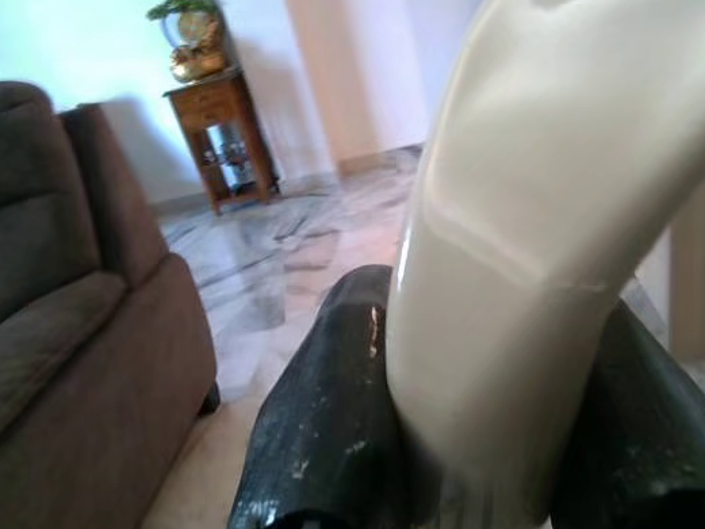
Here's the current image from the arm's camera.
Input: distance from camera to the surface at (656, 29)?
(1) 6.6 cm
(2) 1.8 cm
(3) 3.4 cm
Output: 1
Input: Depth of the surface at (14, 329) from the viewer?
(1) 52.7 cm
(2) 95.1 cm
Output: 2
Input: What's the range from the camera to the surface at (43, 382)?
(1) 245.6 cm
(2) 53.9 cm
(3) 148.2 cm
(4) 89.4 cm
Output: 4
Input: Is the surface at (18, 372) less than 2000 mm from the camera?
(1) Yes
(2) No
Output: 1
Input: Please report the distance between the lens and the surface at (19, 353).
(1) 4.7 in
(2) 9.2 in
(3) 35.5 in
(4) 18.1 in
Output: 3
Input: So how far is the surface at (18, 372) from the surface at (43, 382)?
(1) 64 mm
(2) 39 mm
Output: 2
